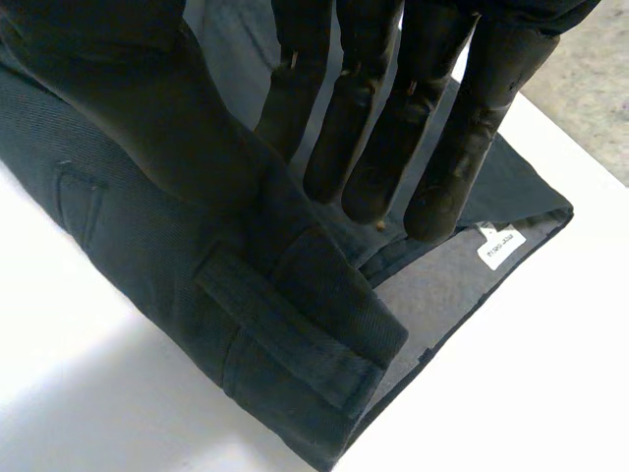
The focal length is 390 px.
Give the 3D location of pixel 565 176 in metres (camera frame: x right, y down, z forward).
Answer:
(0.335, -0.074, 0.505)

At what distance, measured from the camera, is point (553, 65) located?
0.61 meters

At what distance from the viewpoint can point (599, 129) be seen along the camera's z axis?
0.59 meters

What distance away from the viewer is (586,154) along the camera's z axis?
59.6 cm

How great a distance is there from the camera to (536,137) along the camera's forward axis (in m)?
0.55

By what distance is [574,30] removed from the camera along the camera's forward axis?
1.907 feet

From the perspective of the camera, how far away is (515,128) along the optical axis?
53.1cm

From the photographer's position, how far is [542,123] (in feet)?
1.96

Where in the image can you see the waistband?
[296, 324]

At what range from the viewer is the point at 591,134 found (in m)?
0.60

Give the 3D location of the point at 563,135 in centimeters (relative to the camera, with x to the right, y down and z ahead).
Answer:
(39.9, -15.4, 60.6)
